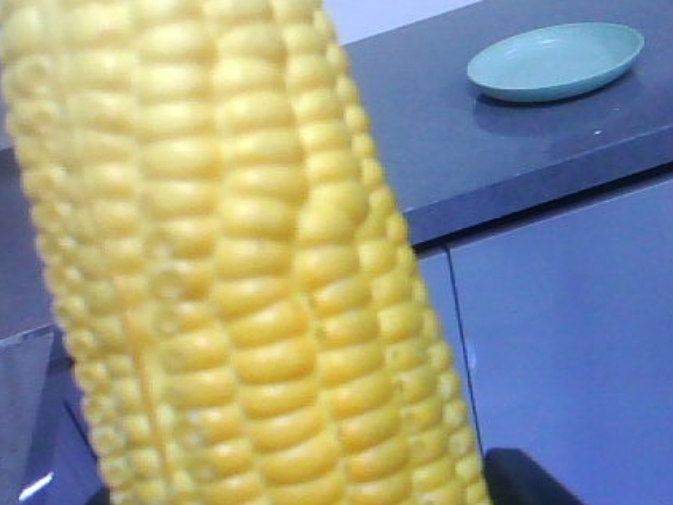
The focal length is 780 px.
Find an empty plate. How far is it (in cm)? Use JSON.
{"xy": [556, 61], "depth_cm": 101.1}
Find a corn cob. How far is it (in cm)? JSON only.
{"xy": [274, 359], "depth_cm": 8.1}
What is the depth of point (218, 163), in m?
0.079
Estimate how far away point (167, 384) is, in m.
0.082
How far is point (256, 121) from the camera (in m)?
0.080
